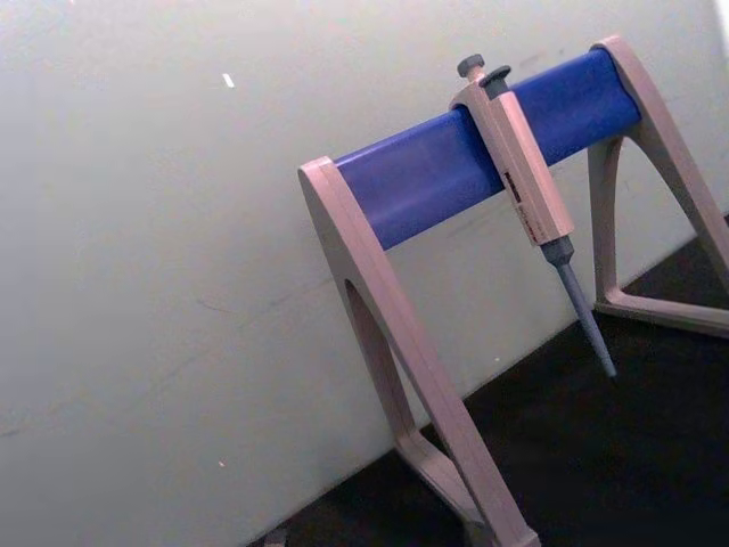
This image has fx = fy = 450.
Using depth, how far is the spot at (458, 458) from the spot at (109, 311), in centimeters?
30.9

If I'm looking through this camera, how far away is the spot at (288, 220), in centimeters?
43.4

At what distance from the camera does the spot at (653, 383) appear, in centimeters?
39.6

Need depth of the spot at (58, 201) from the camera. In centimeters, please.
36.3

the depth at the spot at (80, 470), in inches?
15.4

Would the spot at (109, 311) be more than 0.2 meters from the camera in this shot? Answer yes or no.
yes

